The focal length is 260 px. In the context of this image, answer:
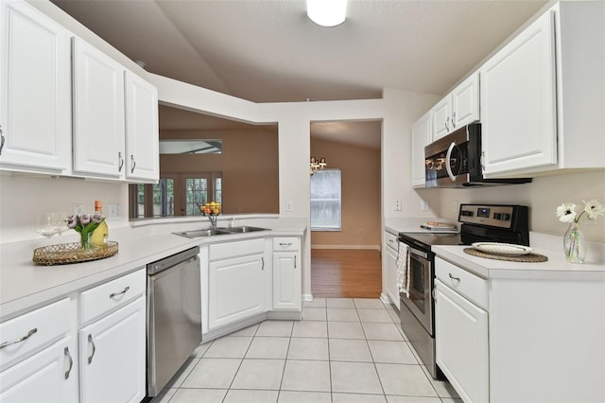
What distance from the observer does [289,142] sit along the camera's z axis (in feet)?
10.6

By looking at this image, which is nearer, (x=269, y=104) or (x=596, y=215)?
(x=596, y=215)

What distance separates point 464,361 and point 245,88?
12.9ft

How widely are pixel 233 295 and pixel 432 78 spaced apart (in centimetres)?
291

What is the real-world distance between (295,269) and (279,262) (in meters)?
0.18

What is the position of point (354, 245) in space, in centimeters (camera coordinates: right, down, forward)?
(134, 112, 674)

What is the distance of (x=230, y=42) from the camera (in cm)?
260

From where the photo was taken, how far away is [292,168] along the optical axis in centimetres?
324

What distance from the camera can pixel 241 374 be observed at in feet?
6.09

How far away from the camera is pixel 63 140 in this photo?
1.38 meters

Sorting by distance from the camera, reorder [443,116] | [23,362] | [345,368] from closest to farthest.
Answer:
1. [23,362]
2. [345,368]
3. [443,116]

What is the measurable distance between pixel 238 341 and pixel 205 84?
3.49 m

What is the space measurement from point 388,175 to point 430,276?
61.7 inches

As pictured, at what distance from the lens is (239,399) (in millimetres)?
1618

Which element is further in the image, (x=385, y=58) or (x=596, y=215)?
(x=385, y=58)

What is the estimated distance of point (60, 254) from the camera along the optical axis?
4.31ft

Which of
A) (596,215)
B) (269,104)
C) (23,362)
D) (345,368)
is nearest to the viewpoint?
(23,362)

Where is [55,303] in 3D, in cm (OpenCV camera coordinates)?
(-92, 38, 98)

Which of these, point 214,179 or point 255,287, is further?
point 214,179

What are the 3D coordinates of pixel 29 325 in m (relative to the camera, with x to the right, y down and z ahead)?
(-0.91, 0.41, 0.88)

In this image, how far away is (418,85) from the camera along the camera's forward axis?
295 centimetres

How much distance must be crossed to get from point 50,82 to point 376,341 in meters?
2.79

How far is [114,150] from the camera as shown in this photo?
5.65 feet
